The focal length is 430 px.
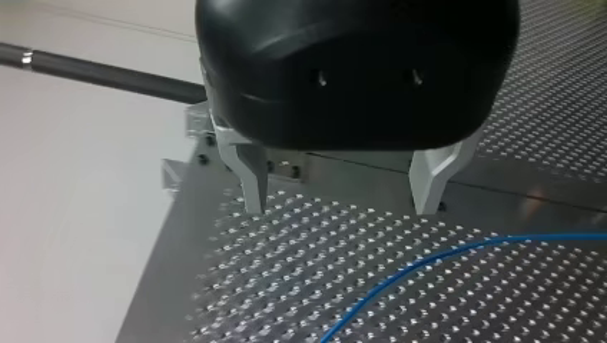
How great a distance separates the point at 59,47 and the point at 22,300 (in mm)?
389

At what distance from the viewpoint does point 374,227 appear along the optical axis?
45.7cm

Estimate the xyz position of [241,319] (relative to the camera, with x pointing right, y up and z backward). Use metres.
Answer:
(-0.057, -0.113, -0.367)

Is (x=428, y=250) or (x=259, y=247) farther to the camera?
(x=428, y=250)

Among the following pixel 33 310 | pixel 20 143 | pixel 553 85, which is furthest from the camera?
pixel 553 85

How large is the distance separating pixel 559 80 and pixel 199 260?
2.185ft

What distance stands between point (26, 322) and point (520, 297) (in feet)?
1.440

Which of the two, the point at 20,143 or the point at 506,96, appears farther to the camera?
the point at 506,96

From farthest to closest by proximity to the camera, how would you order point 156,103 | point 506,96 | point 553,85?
point 553,85 → point 506,96 → point 156,103

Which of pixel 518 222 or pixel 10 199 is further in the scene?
pixel 518 222

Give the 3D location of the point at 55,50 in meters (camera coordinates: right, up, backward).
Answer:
(-0.342, 0.182, -0.589)

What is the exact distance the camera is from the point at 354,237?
1.458 feet

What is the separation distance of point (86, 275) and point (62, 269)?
0.068 ft

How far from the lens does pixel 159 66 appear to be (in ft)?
1.987

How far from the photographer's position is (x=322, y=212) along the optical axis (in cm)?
46.2

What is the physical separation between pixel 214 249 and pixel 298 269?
81 mm

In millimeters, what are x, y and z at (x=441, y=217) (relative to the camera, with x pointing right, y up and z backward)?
(148, -37, -483)

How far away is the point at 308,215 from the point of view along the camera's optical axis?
0.452 meters

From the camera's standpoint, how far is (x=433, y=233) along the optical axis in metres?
0.466

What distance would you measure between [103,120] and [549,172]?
1.820ft

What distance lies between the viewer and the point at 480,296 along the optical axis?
0.425m

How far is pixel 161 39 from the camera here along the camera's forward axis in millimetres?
645

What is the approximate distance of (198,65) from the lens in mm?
620
